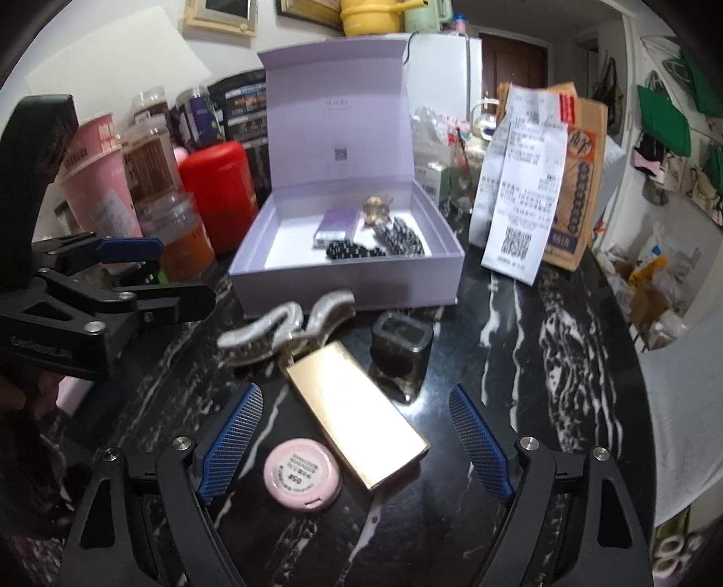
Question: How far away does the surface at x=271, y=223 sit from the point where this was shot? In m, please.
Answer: Around 0.379m

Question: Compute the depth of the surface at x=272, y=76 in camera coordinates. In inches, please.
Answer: Around 12.5in

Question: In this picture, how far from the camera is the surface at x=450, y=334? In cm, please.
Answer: Around 24.6cm

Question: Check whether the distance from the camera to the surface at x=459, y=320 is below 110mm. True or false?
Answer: False

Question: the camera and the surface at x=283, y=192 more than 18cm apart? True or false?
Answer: True

